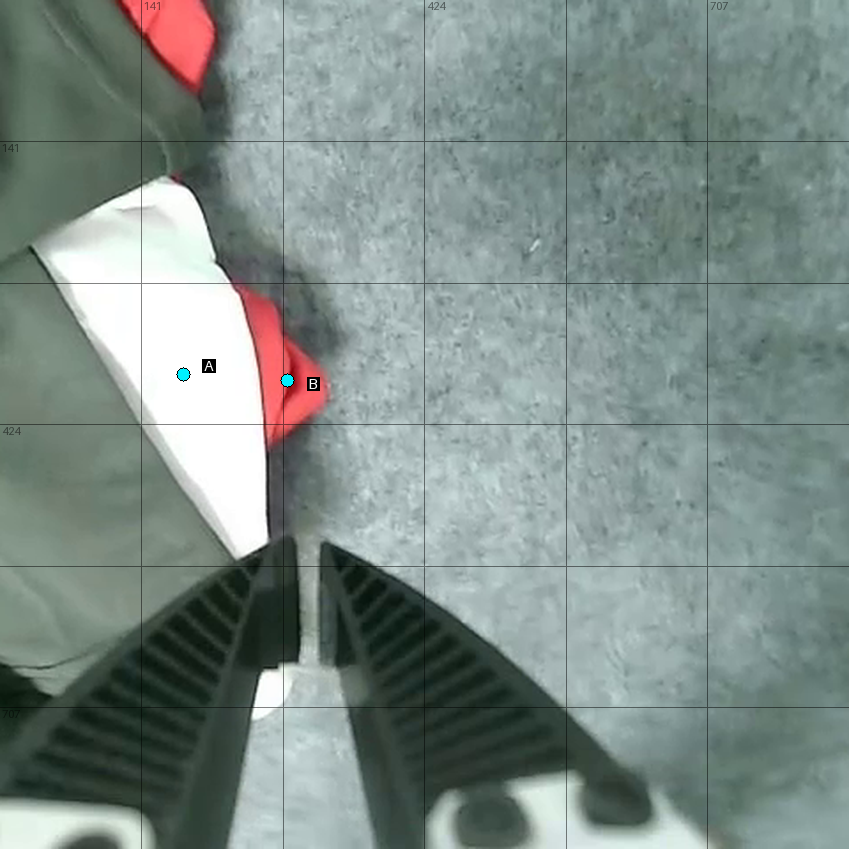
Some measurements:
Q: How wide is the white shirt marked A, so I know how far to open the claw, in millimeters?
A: 30
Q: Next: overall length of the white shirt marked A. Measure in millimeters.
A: 67
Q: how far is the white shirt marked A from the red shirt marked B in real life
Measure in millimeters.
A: 24
